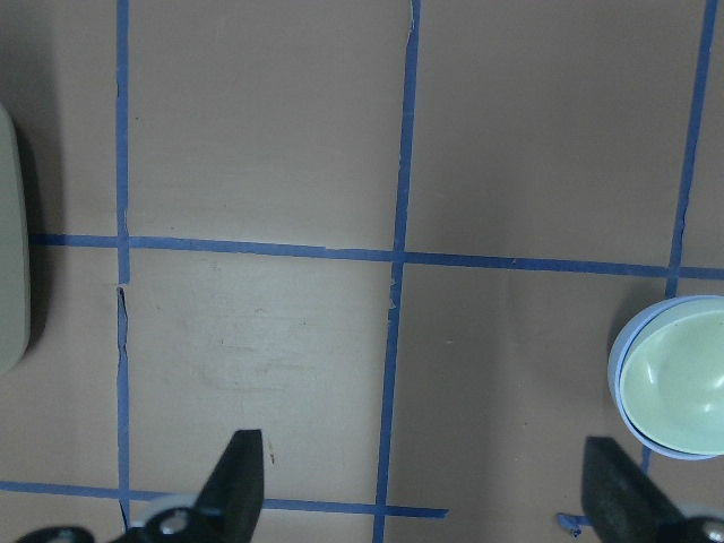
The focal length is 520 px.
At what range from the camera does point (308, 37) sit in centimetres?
43.9

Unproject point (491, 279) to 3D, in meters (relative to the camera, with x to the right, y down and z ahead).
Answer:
(0.112, 0.005, 0.465)

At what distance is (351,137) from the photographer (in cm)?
45.0

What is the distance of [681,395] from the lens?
1.460 ft

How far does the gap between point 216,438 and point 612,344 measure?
0.37m

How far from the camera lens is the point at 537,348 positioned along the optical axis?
0.47 meters

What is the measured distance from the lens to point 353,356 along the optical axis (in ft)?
1.57

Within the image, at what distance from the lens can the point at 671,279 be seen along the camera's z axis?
1.521 ft

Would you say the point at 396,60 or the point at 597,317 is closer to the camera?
the point at 396,60

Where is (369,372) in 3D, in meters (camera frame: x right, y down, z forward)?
(0.004, 0.090, 0.479)

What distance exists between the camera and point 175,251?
18.37 inches

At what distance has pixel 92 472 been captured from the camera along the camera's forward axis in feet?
1.64

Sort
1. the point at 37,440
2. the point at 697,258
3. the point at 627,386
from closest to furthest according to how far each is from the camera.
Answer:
the point at 627,386, the point at 697,258, the point at 37,440

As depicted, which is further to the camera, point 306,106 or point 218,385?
point 218,385

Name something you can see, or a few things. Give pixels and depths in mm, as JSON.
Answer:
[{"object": "green bowl", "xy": [679, 385], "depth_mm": 445}]

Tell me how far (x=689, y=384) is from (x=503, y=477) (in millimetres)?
181

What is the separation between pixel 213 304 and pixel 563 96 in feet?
1.16

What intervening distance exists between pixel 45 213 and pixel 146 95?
0.454 ft
